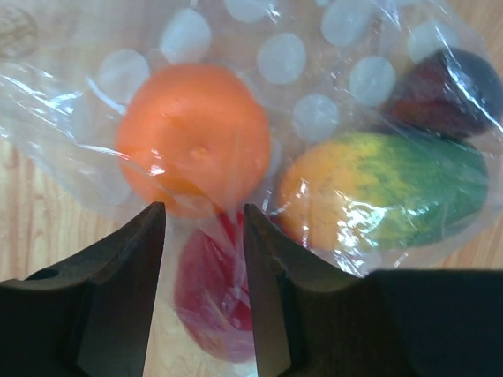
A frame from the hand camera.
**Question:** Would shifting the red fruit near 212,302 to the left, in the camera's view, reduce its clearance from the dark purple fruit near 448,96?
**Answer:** no

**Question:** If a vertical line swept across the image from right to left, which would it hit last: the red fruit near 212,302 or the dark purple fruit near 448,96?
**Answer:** the red fruit

